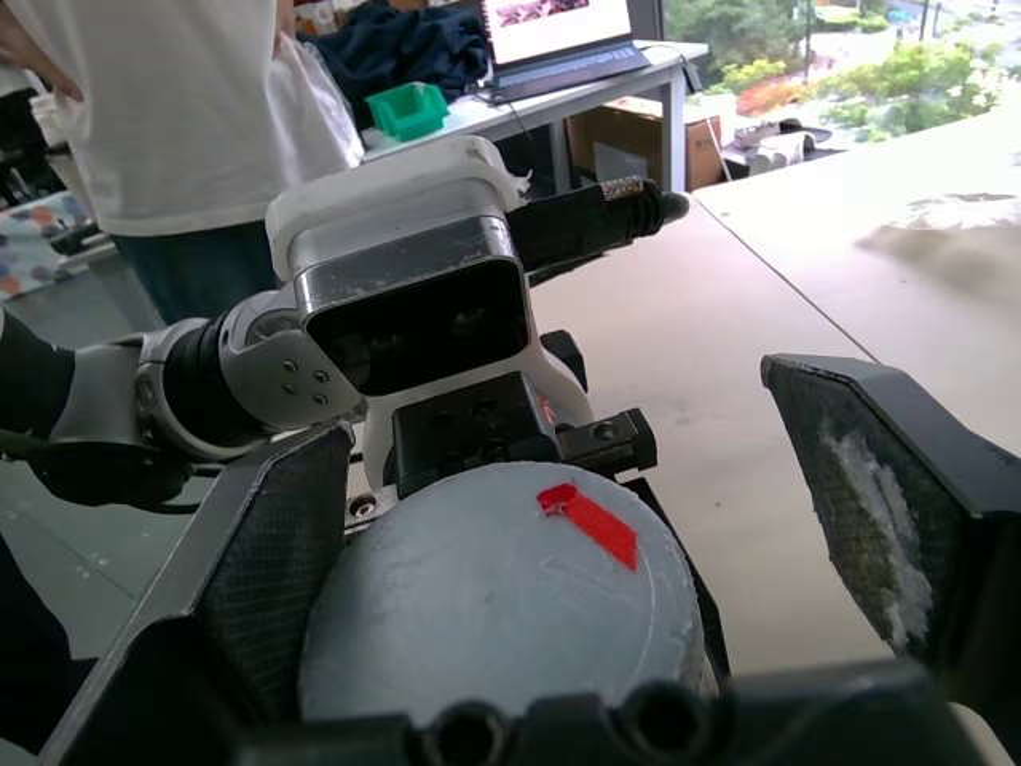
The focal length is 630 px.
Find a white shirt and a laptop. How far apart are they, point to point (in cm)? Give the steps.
White shirt: at (197, 126), depth ≈ 89.6 cm
Laptop: at (579, 48), depth ≈ 137.0 cm
Gap in the image plane ≈ 71.2 cm
Depth gap = 137.0 − 89.6 = 47.4 cm
Total distance = √(gap in the image plane² + depth gap²) = √(71.2² + 47.4²) = 85.5 cm
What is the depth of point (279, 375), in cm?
24.0
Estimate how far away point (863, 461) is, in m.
0.073
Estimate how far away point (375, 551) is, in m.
0.085
